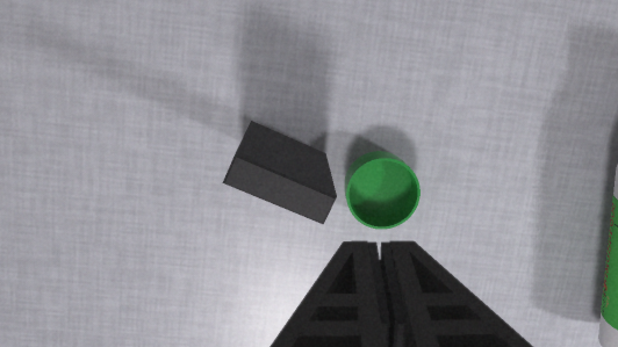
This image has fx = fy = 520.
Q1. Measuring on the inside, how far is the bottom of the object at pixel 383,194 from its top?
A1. 1.2 cm

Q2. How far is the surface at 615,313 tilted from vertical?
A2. 9°

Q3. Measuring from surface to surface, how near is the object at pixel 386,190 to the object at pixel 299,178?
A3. 1.2 cm

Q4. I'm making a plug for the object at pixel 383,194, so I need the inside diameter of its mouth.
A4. 3.1 cm

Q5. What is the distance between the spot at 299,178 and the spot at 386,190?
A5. 7.5 cm

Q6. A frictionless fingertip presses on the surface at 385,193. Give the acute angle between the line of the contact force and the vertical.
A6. 0°

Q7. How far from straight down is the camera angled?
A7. 16°

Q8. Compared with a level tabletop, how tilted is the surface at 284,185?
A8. 1°

